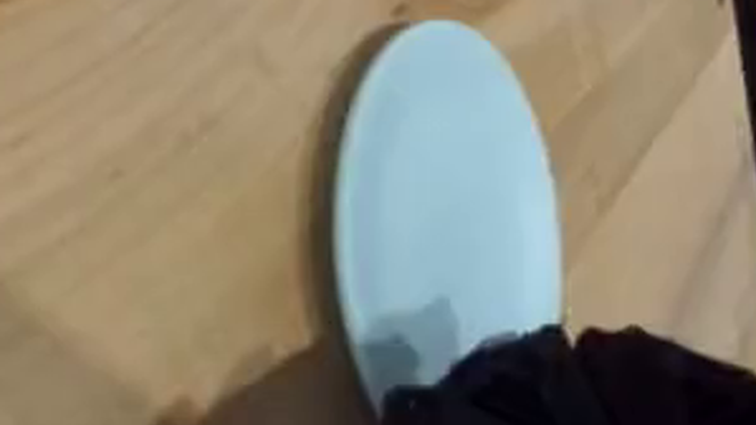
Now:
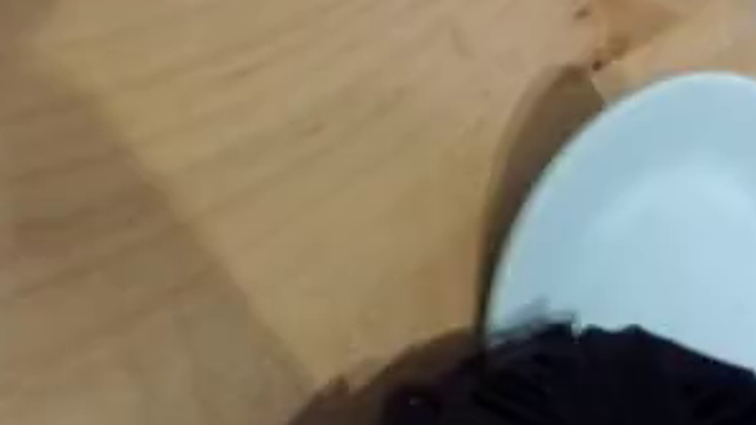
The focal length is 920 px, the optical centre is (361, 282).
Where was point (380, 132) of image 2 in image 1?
[189, 165]
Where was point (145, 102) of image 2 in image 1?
out of view
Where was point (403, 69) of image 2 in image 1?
[204, 100]
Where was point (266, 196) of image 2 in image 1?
[71, 249]
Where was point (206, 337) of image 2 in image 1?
[28, 395]
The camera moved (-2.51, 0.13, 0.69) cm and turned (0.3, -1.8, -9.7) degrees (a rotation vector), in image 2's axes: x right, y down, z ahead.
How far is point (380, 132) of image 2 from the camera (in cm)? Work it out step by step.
In image 1: (189, 165)
Lens distortion: small
Without the rotation = (189, 165) rotated by (-0.3, 1.8, 9.7) degrees = (240, 146)
Disparity in x = 240 - 380 = -140 px
Pixels from centre = 240 - 361 = -121 px
Depth = (focal length × move right - pixels from centre × move ahead) / disparity = (920 × (-2.51) - (-121) × 0.69) / (-140) = (-2309.2 - (-83.49)) / (-140) = -2225.71 / (-140) = 15.9 cm
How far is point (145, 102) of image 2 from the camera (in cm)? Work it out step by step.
In image 1: out of view, so can't triangulate
Depth by eye ≈ 11.9 cm
